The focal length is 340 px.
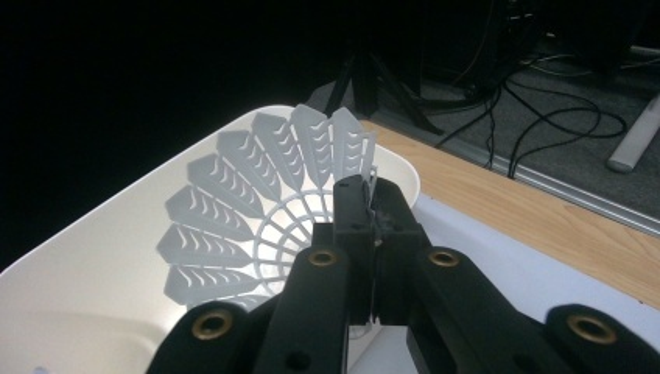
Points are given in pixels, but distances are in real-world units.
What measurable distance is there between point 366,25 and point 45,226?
134.6 centimetres

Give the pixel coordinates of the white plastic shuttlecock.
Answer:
[257, 211]

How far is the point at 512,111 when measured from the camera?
145.7cm

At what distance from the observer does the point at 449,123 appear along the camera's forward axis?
146.5 centimetres

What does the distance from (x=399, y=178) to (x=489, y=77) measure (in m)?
1.461

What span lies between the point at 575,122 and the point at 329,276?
5.342 feet

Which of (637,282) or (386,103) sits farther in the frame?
(386,103)

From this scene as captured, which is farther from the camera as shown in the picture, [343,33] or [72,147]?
[343,33]

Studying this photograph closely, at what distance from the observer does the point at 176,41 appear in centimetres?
110.6

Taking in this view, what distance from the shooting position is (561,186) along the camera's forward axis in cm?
113.1

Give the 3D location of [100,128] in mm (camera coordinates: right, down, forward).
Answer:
(-733, -186, 1075)

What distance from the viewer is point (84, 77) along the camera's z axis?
38.75 inches

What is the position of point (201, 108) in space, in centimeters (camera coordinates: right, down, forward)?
(-47.9, -29.3, 126.7)

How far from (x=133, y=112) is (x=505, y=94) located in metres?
1.532

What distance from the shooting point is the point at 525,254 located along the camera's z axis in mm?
330

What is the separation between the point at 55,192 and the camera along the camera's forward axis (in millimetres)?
1081

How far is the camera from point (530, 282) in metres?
0.310

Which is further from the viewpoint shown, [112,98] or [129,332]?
[112,98]
